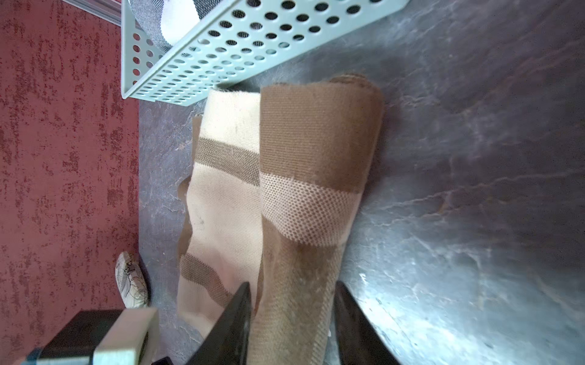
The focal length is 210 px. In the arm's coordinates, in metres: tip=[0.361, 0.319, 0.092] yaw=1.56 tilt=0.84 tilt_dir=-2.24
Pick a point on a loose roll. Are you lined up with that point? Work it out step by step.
Loose roll: pixel (316, 141)
Going straight down, the gripper lands at: (321, 277)
Gap right in the image: about 0.001 m
Gap up in the image: about 0.070 m
Image right, in the arm's axes = (cos(yaw), sin(yaw)) = (cos(1.56), sin(1.56)) = (0.011, 1.000)
Image up, in the arm's axes = (-sin(yaw), cos(yaw)) = (-1.000, 0.011)
Move = gap right * image right + gap up * image up = 0.001 * (0.011, 1.000) + 0.070 * (-1.000, 0.011) = (-0.070, 0.002) m
New position = tip + move = (0.361, 0.319) + (-0.070, 0.002) = (0.291, 0.321) m
Distance to move = sqrt((-0.070)^2 + 0.002^2) = 0.070 m
Lined up (within 0.02 m)? 0.070 >= 0.02, so no
